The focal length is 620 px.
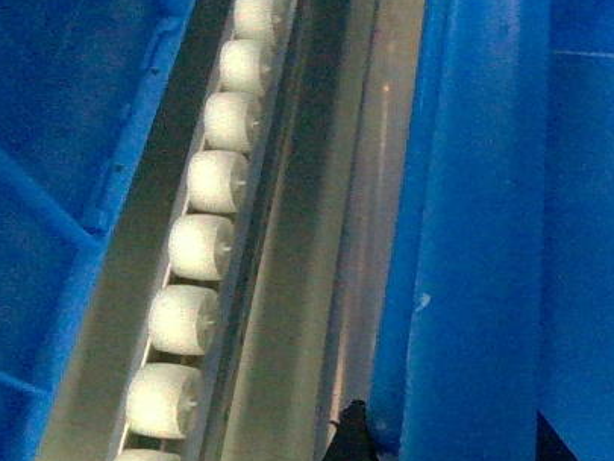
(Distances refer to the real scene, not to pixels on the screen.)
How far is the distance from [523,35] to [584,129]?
0.187m

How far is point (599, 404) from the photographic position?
0.686 feet

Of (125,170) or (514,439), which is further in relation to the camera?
(125,170)

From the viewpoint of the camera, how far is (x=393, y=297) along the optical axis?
81 mm

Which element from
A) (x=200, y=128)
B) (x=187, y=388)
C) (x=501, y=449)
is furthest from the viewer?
(x=200, y=128)

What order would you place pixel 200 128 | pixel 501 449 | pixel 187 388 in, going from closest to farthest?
1. pixel 501 449
2. pixel 187 388
3. pixel 200 128

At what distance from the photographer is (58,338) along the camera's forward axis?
0.857ft

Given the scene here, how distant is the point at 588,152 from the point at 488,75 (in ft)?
0.619

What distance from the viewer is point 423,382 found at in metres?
0.070

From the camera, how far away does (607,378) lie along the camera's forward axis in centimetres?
21.2

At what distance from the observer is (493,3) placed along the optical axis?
92 mm

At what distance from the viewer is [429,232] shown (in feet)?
0.252

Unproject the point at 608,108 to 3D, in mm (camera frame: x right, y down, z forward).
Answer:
(130, -53, 257)

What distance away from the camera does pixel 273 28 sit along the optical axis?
0.357 m

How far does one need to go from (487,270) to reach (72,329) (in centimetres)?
23.4

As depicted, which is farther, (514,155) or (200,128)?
(200,128)

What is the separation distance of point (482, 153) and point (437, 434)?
3.7cm

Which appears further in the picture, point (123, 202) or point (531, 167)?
point (123, 202)

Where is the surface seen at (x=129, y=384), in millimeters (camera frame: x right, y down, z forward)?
(-72, 64, 261)

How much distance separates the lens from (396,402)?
0.262 ft

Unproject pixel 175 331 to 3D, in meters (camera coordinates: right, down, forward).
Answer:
(-0.054, 0.043, 0.264)

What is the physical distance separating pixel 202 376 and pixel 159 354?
21 millimetres

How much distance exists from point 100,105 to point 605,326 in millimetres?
235
